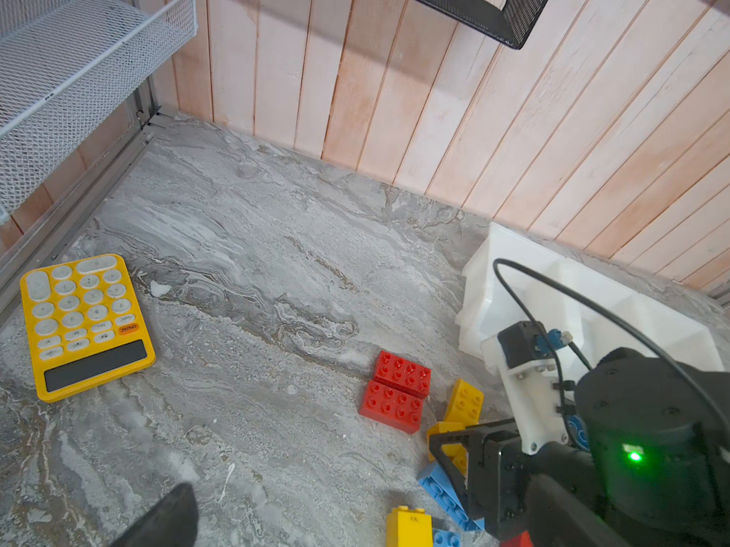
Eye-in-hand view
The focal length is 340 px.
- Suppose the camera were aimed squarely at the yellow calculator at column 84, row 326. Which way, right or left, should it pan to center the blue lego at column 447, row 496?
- right
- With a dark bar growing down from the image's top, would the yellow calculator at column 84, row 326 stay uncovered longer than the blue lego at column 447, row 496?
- no
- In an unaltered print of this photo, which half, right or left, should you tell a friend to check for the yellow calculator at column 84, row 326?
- left
